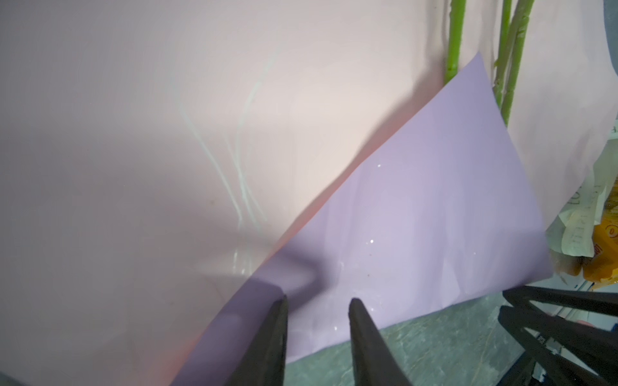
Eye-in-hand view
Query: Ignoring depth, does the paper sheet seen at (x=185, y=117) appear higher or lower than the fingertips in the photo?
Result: higher
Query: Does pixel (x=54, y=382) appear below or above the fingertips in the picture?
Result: below
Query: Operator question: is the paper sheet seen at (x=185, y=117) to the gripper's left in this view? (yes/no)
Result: yes
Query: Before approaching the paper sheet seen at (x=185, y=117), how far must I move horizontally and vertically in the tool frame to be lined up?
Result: 39 mm left, 76 mm up
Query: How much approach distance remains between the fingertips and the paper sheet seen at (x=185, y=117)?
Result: roughly 10 mm
